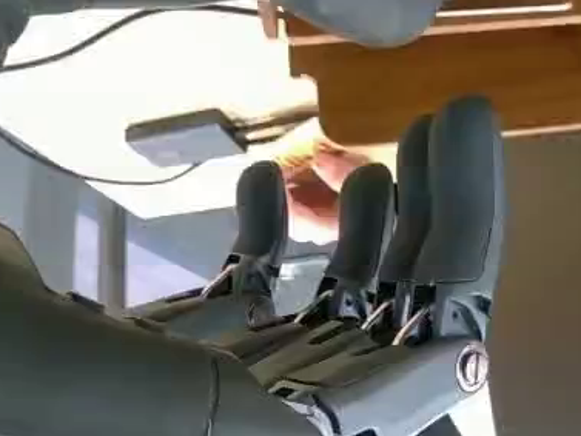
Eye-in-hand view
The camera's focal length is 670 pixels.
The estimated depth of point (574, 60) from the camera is 19.5 centimeters.
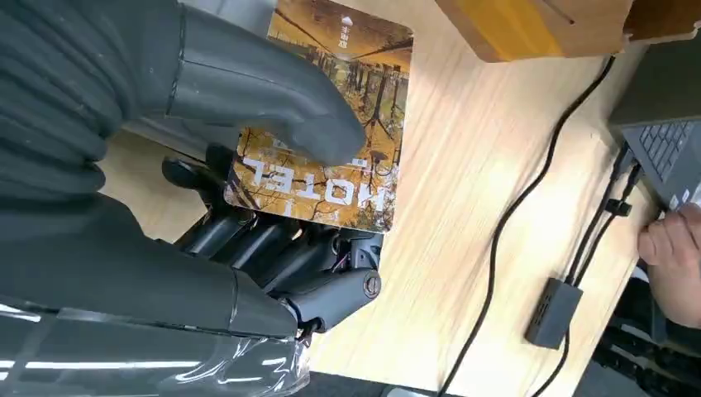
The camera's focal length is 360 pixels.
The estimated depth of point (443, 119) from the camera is 27.6 centimeters.
